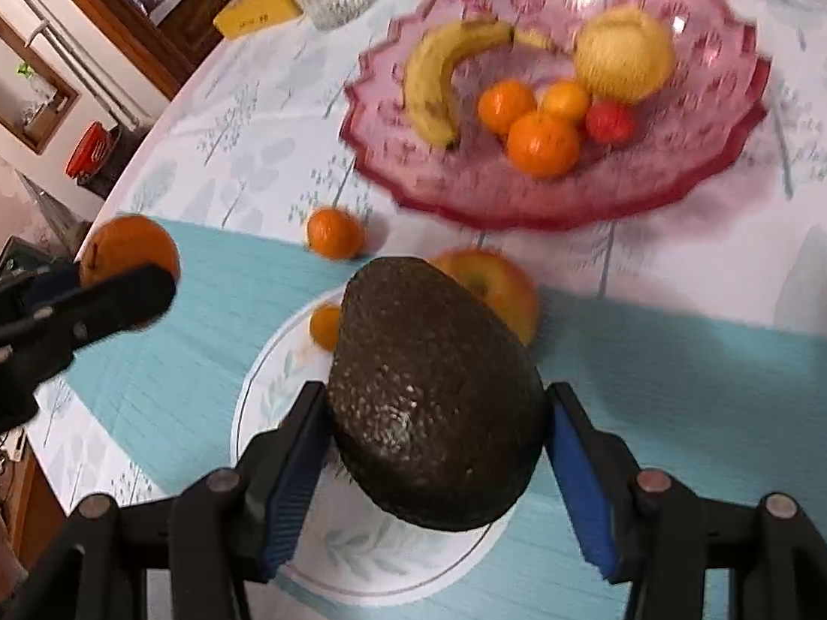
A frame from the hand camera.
Query: If a ripple spread out evenly in all directions from the camera, which object would it pass second, the dark avocado or the loose tangerine at (336, 230)?
[1] the loose tangerine [2] the dark avocado
Result: 1
Query: If this image were rotated 180 degrees, on which side of the apple would the loose tangerine at (336, 230) be, left or right?
[1] left [2] right
Result: 2
Query: Discarding the one that sits lower in the picture, which of the dark avocado or the loose tangerine at (336, 230) is kept?
[1] the loose tangerine [2] the dark avocado
Result: 1
Query: A shout from the camera bounces off each object. Which of the dark avocado or the apple sends its echo back slower?
[1] the dark avocado [2] the apple
Result: 2
